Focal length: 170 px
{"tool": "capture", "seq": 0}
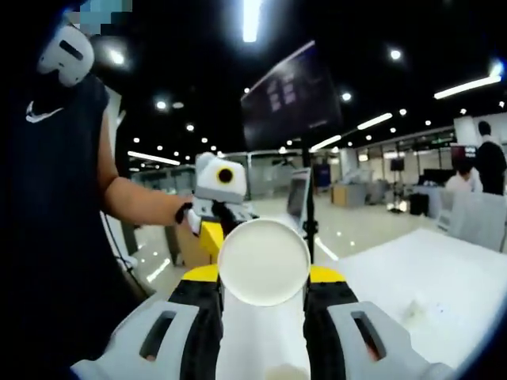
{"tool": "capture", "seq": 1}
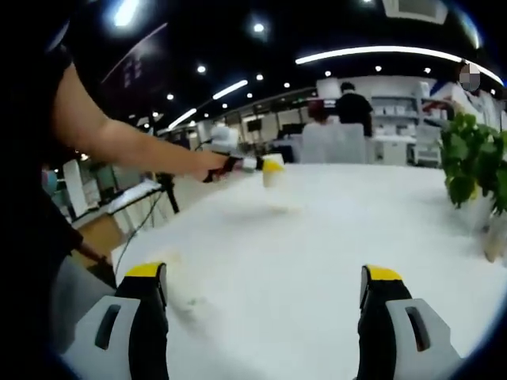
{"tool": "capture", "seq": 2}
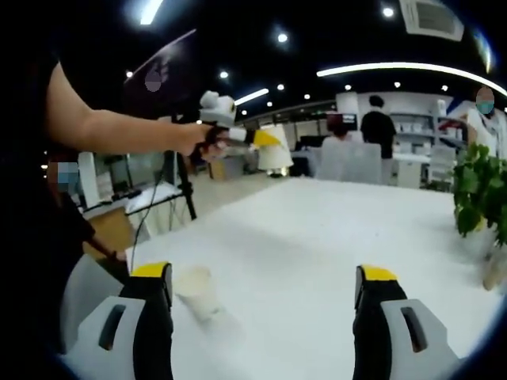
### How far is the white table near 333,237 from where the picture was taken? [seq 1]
about 35.9 cm

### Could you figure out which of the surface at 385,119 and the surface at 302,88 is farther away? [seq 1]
the surface at 302,88

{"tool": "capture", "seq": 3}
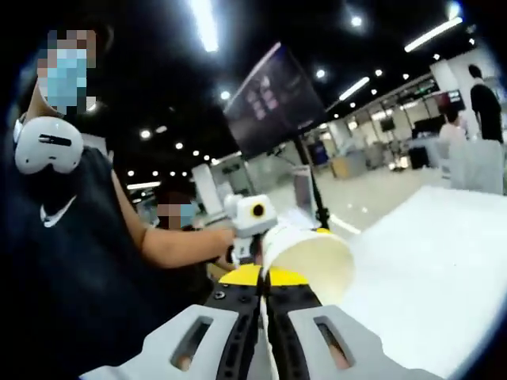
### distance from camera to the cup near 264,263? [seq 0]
about 9.3 cm

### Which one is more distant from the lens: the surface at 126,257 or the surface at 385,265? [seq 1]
the surface at 126,257

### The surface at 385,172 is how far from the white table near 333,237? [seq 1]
about 62.3 cm

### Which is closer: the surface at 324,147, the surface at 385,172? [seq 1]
the surface at 385,172

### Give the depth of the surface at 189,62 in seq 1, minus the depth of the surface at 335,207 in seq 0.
-274.5 cm

